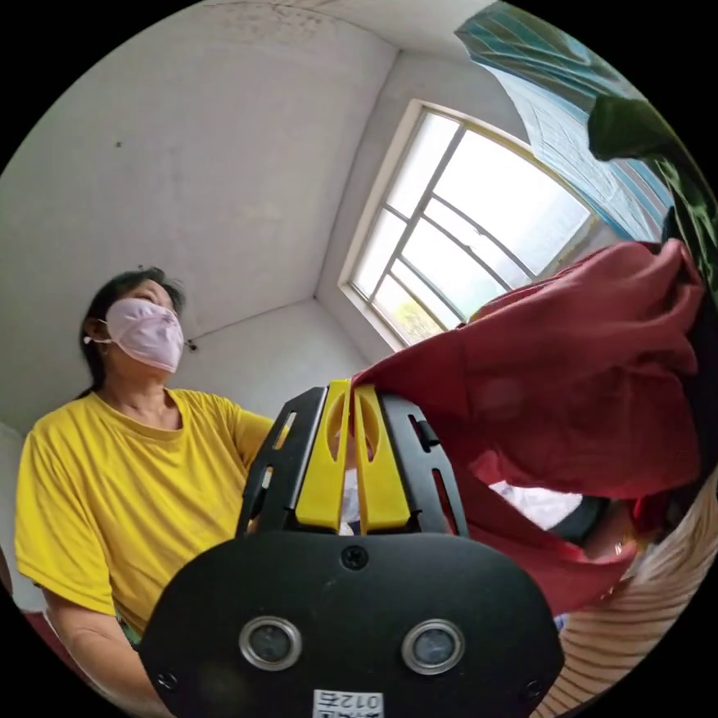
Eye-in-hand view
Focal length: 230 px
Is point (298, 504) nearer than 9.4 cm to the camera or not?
yes
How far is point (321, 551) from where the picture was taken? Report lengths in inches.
1.6 in
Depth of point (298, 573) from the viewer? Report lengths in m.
0.036 m
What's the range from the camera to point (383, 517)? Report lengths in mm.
56 mm
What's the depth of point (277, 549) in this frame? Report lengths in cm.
4.0 cm
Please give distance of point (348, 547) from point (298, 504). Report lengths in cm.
2.2 cm
